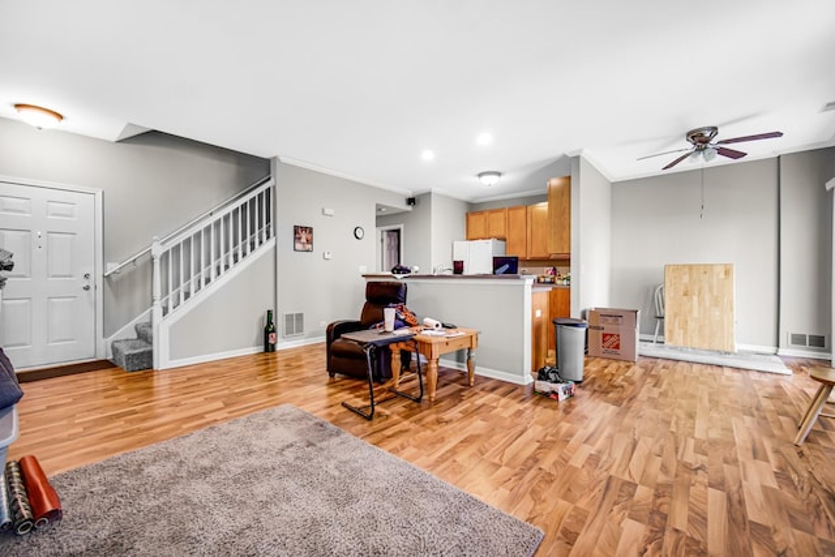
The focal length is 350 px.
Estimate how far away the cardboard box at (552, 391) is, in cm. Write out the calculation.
Opposite edges: (534, 389), (574, 392)
Real size ≈ 36.6 cm
Size in the image = √((574 − 534)² + (392 − 389)²) = 40 px
Depth = focal length × real size ÷ size in the image = 350 × 36.6 ÷ 40 = 320.2 cm
